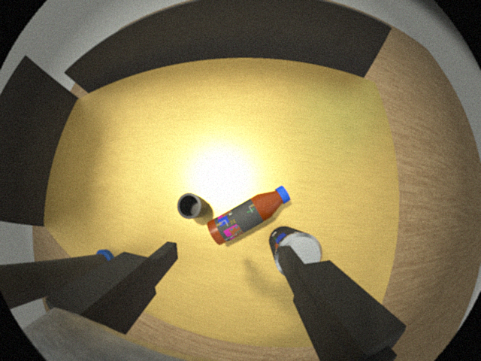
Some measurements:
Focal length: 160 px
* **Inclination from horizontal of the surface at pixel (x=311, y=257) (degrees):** 0
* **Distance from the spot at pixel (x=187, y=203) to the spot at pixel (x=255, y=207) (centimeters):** 13.1
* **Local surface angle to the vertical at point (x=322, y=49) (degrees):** 0
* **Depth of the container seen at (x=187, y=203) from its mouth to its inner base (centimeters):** 3.7
